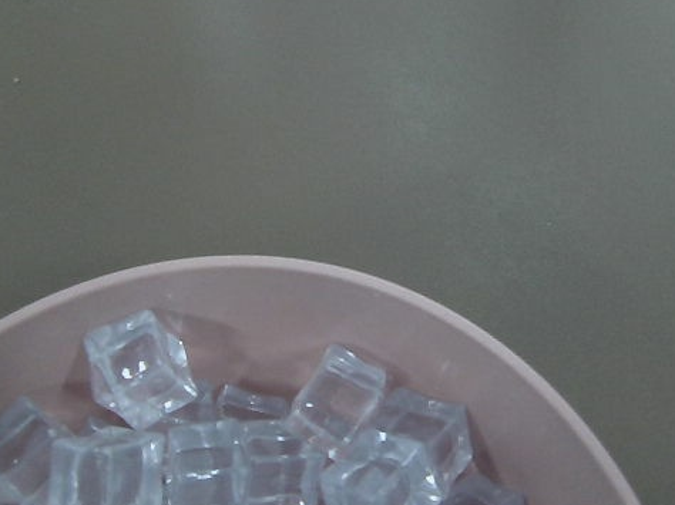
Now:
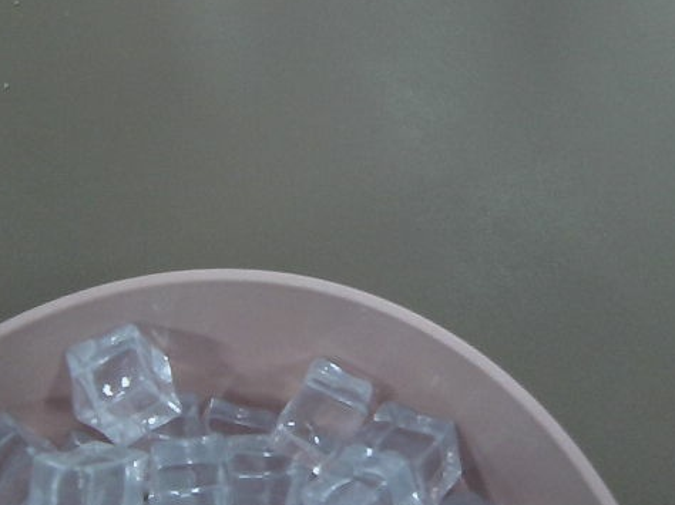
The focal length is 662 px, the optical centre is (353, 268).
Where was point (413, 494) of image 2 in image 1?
[428, 478]
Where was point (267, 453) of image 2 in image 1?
[280, 437]
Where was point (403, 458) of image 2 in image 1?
[418, 443]
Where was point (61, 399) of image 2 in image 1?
[80, 383]
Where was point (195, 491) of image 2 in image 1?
[214, 473]
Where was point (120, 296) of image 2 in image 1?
[138, 282]
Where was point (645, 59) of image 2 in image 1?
[649, 53]
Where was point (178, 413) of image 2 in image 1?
[194, 397]
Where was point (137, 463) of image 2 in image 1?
[154, 445]
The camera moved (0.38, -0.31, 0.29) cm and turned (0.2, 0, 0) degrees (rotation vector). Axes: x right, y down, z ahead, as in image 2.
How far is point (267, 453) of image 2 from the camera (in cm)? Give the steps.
Same point in image 1: (280, 437)
Lens distortion: small
Corrected for the turn = (280, 437) rotated by (-0.2, 0, 0) degrees = (280, 439)
Shift in y = 439 - 453 = -14 px
Pixels from centre = 439 - 268 = 171 px
Depth = (focal length × move down - pixels from centre × move ahead) / shift = (662 × (-0.31) - 171 × 0.29) / (-14) = (-205.22 - 49.59) / (-14) = -254.81 / (-14) = 18.2 cm
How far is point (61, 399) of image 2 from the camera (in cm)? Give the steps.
Same point in image 1: (80, 383)
Lens distortion: small
Corrected for the turn = (80, 383) rotated by (-0.2, 0, 0) degrees = (80, 385)
Shift in x = 80 - 61 = 19 px
Pixels from centre = 80 - 353 = -273 px
Depth = (focal length × move right - pixels from centre × move ahead) / shift = (662 × 0.38 - (-273) × 0.29) / 19 = (251.56 - (-79.17)) / 19 = 330.73 / 19 = 17.4 cm
